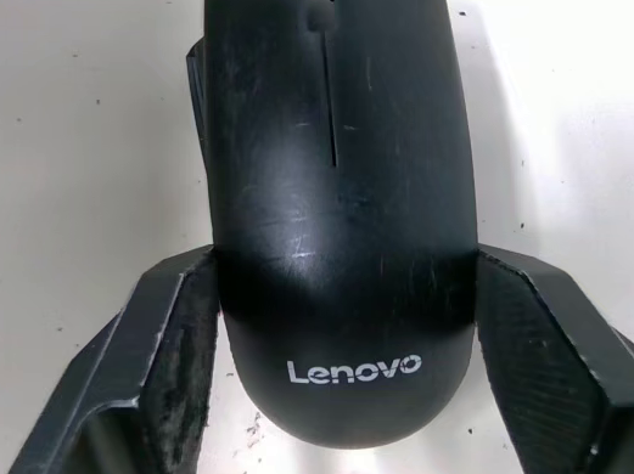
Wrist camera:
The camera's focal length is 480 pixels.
Of the two, point (x=537, y=315) and point (x=299, y=74), which one is farther back?
a: point (x=537, y=315)
b: point (x=299, y=74)
b

Please determine how far apart point (x=175, y=264) and point (x=559, y=458) are.
a: 0.117 metres
b: 0.067 metres
b

What's the distance to point (x=259, y=180) from the camera position?
a: 0.091 metres
b: 0.183 metres
a

Which is closer: point (x=410, y=16), point (x=588, y=315)?
a: point (x=588, y=315)
b: point (x=410, y=16)
a

Estimate the camera's range to point (x=175, y=264).
a: 0.085 metres
b: 0.234 metres
c: 0.141 metres
a

